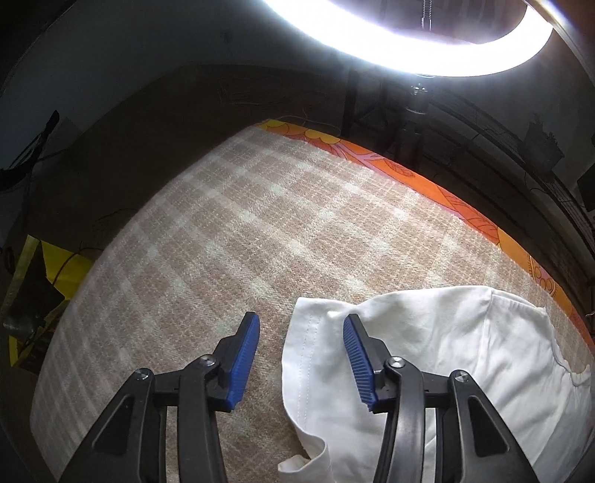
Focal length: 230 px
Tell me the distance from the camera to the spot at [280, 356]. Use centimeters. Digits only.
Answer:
12.4
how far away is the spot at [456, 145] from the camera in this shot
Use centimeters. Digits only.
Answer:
66.4
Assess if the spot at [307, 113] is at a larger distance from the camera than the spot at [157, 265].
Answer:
yes
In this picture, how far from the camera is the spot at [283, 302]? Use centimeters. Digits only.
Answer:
14.0
